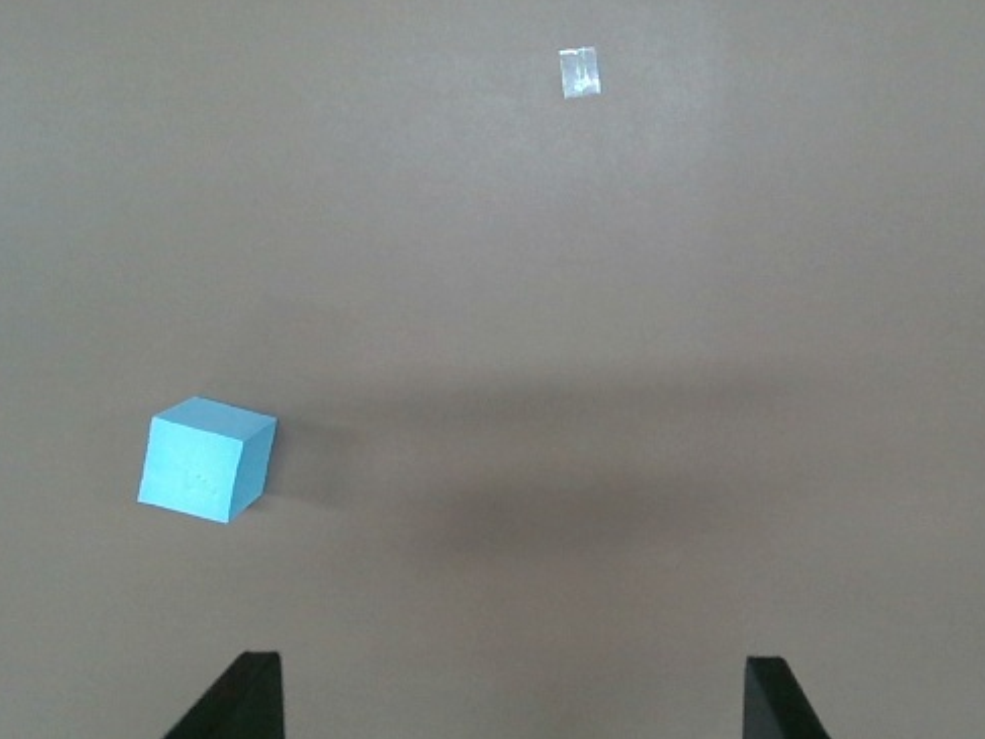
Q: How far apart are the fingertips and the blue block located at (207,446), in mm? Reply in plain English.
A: Measured at the fingertips, my distance to the blue block located at (207,446) is 411 mm.
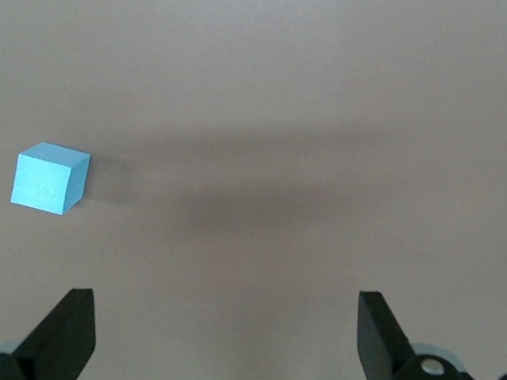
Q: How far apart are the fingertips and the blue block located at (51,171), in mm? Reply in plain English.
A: Measured at the fingertips, my distance to the blue block located at (51,171) is 409 mm.
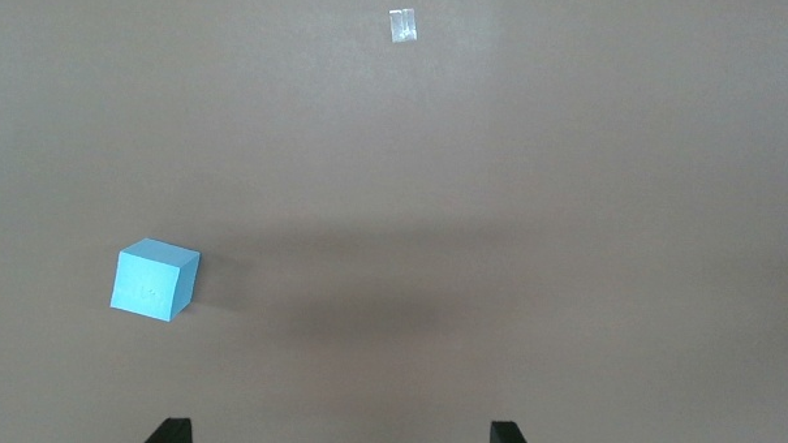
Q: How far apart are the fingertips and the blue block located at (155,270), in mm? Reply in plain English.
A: Measured at the fingertips, my distance to the blue block located at (155,270) is 395 mm.
